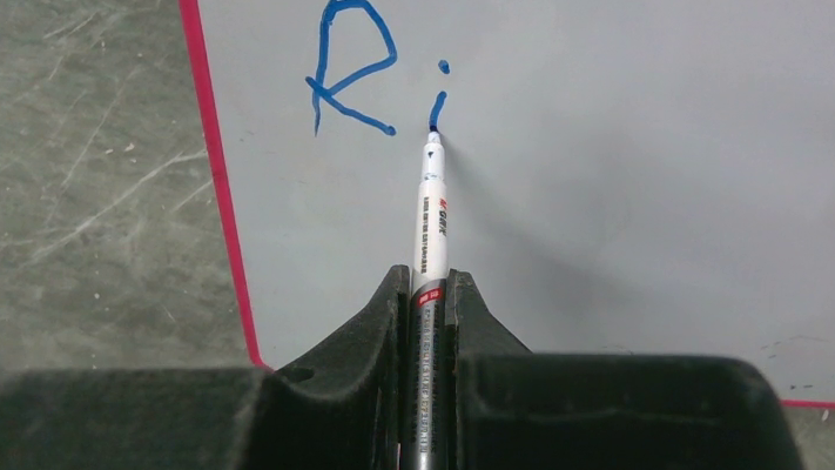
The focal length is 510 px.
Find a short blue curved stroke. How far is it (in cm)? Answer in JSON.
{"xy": [324, 93], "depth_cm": 18.7}
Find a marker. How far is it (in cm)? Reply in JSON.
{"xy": [424, 435], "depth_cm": 10.2}
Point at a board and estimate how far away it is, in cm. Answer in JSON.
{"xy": [691, 114], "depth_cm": 19.6}
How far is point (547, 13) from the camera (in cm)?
17.0
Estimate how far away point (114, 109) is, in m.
0.355
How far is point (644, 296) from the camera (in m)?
0.266
